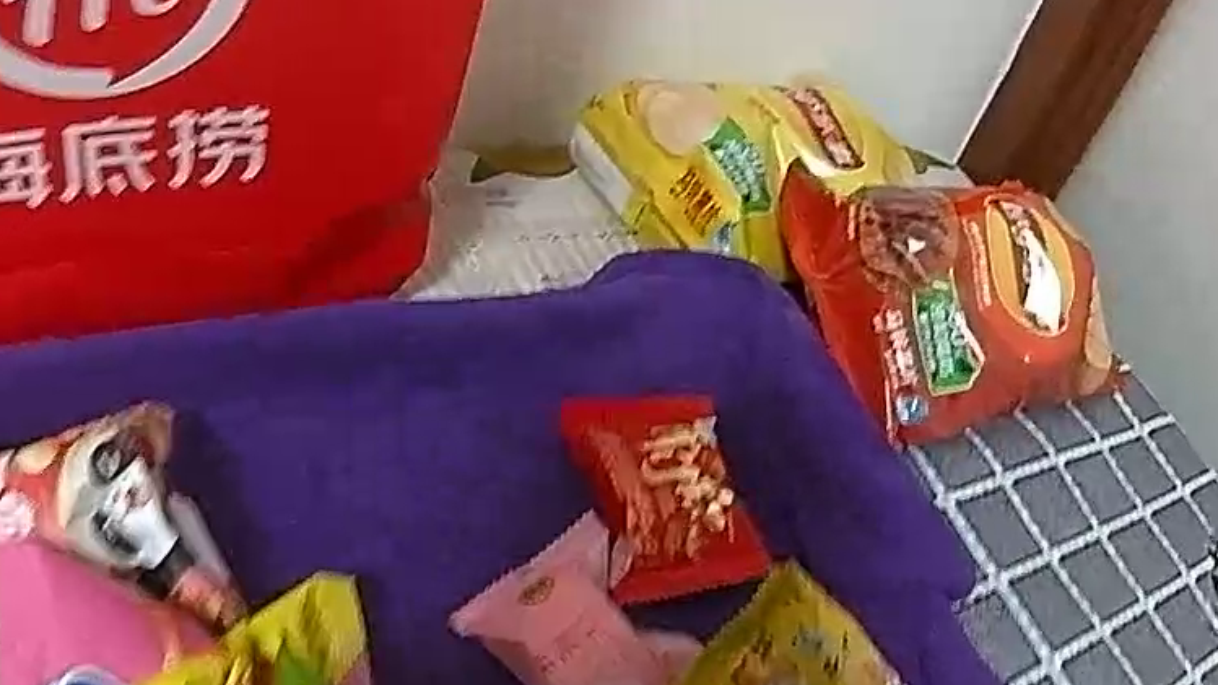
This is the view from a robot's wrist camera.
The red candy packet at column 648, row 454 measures 45 millimetres across.
